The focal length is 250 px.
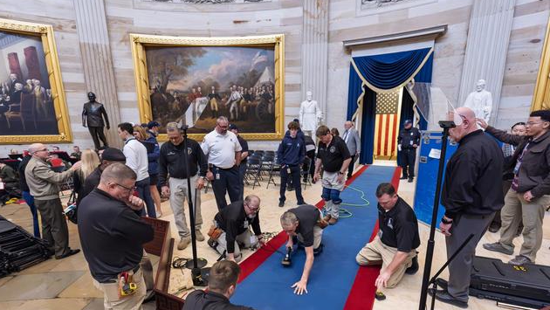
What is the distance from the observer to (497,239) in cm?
408

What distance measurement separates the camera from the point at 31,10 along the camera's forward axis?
766 cm

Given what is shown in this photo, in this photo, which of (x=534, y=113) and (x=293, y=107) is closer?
(x=534, y=113)

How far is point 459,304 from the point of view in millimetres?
2692

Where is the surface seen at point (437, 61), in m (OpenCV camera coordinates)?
(4.96, -2.85, 7.56)

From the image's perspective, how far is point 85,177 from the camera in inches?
126

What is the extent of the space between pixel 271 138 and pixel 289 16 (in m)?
4.55

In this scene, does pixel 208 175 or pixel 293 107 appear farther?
pixel 293 107

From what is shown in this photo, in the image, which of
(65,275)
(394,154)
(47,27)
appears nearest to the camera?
(65,275)

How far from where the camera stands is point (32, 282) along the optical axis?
10.9ft

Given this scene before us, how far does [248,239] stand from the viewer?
3866 millimetres

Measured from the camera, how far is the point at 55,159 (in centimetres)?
702

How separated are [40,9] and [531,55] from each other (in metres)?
13.9

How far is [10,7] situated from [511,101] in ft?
47.4

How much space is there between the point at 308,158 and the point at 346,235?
327cm

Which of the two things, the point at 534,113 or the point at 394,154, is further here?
the point at 394,154

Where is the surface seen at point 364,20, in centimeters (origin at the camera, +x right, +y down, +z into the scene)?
(304, -456, 842)

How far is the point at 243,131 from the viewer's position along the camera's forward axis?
9823mm

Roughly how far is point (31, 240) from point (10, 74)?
703 centimetres

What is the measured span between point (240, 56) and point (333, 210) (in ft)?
23.4

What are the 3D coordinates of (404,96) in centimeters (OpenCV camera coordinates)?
(488, -220, 933)

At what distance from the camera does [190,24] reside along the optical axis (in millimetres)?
9263

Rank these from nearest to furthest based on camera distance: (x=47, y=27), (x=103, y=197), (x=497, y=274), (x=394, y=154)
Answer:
(x=103, y=197) → (x=497, y=274) → (x=47, y=27) → (x=394, y=154)
